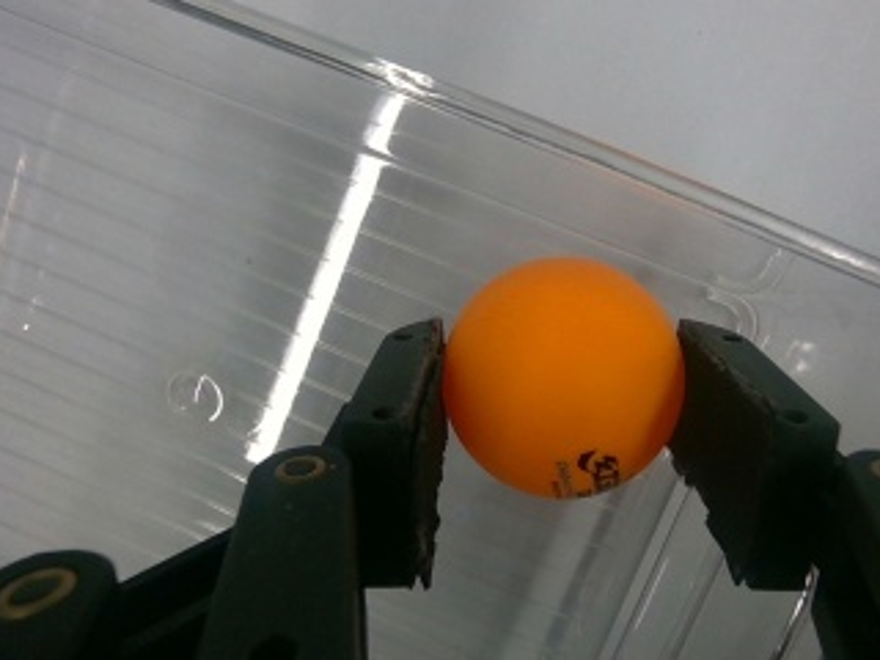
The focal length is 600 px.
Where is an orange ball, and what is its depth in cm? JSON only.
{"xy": [562, 358], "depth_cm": 7.7}
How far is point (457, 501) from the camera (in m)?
0.159
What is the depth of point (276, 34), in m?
0.156
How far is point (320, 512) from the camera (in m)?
0.057
